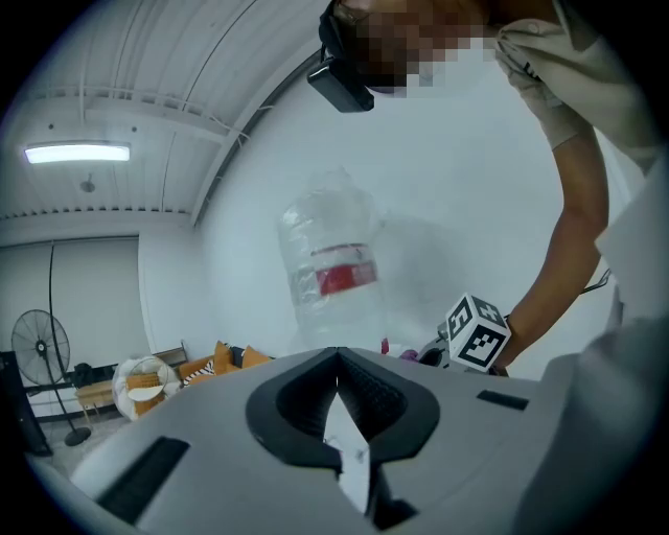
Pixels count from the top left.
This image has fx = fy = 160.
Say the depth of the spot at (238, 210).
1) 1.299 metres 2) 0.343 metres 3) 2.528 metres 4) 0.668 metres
1) 1.299 metres
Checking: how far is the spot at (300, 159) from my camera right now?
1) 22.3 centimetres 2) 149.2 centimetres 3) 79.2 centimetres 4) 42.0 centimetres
3) 79.2 centimetres
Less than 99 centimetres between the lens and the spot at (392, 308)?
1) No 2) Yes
2) Yes
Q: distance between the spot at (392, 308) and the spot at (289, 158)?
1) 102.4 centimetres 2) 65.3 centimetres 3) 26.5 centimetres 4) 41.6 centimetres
1) 102.4 centimetres
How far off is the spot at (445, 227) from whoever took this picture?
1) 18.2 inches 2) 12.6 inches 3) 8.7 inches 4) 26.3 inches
1) 18.2 inches
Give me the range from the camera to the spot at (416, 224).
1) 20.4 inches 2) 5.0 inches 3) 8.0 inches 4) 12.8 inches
1) 20.4 inches
